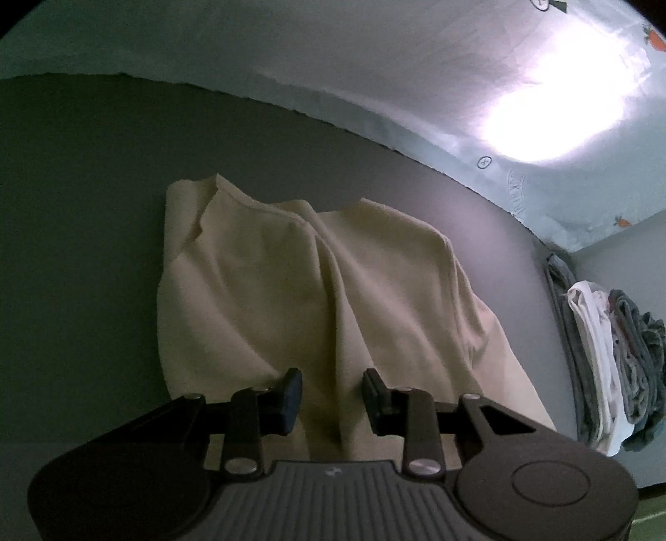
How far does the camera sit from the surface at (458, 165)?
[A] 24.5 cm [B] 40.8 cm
B
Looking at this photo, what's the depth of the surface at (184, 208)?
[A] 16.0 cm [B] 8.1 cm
A
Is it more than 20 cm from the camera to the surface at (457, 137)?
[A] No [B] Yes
B
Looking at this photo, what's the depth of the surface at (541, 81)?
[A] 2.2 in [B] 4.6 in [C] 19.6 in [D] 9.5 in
D
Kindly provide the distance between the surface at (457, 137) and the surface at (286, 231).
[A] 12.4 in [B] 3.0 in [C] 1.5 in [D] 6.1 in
A
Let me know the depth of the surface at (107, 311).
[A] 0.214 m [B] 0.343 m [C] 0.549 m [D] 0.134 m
D
